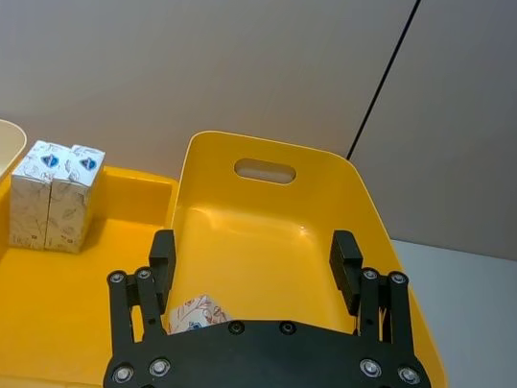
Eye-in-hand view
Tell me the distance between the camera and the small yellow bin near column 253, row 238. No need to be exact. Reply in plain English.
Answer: The small yellow bin near column 253, row 238 lies at roughly 49 cm from the camera.
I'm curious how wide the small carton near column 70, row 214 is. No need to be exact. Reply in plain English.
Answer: Width-wise, the small carton near column 70, row 214 comes in at 4 cm.
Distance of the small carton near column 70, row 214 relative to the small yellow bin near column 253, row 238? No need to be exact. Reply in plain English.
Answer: distance from the small yellow bin near column 253, row 238 to the small carton near column 70, row 214 is roughly 23 cm
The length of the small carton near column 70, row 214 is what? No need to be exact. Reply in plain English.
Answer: Taking its longest dimension, the small carton near column 70, row 214 measures about 11 cm.
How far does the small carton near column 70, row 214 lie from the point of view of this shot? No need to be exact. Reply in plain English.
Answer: Along the camera's viewing axis, the small carton near column 70, row 214 is 37 cm out.
